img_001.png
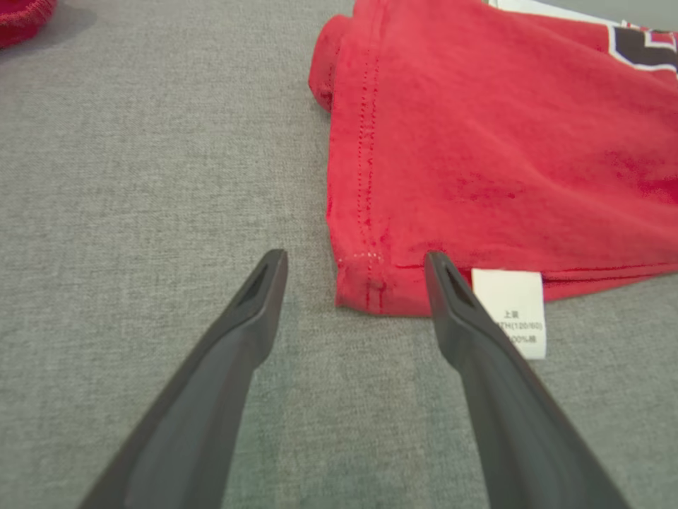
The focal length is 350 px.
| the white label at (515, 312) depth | 12.4 cm. |
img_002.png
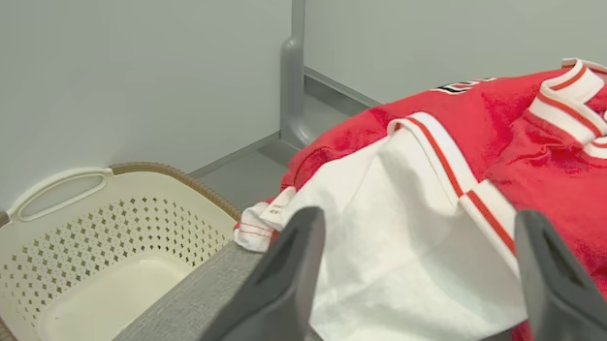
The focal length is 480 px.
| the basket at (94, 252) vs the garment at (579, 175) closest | The garment. |
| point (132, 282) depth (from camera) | 70.6 cm. |
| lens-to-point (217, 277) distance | 28.2 cm. |
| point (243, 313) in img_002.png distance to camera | 7.8 cm. |
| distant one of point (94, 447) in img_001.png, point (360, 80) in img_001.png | Point (360, 80) in img_001.png. |
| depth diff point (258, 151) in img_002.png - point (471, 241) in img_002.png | 68.0 cm. |
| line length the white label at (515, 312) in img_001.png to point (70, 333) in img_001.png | 15.3 cm. |
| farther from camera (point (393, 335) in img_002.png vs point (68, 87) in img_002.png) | Point (68, 87) in img_002.png. |
